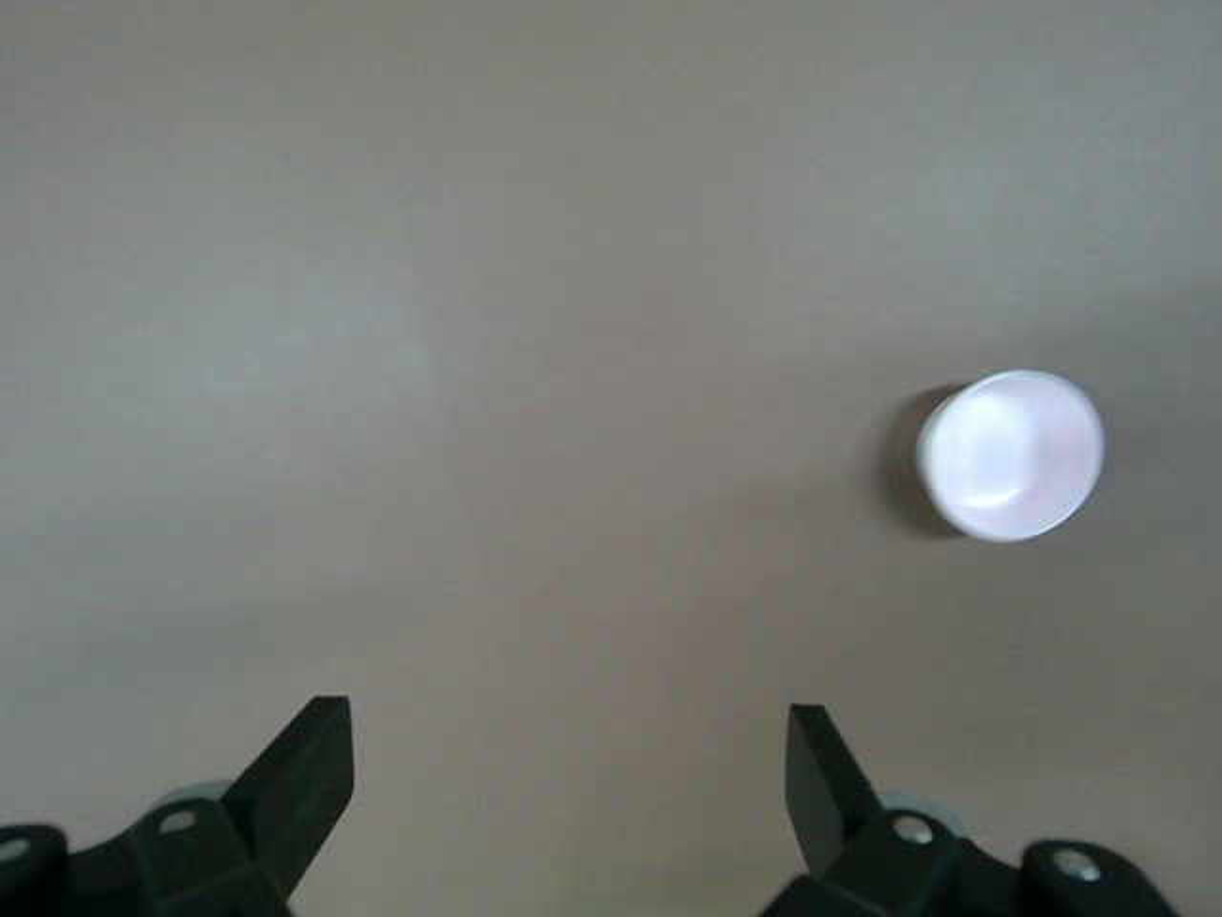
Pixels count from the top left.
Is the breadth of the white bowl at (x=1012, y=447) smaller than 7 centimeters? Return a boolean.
false
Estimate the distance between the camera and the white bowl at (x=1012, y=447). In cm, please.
The camera is 54.5 centimeters from the white bowl at (x=1012, y=447).
